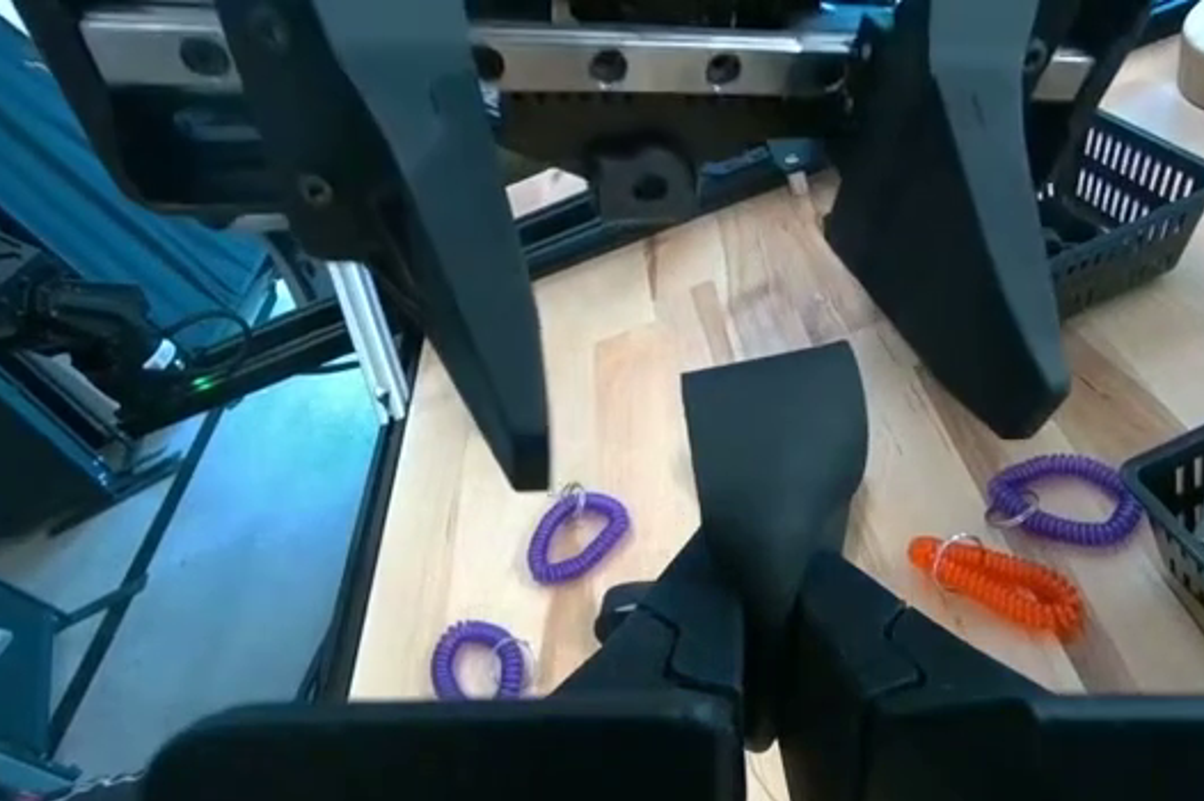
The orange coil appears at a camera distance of 28.4cm.
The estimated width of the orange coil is 2.3cm.
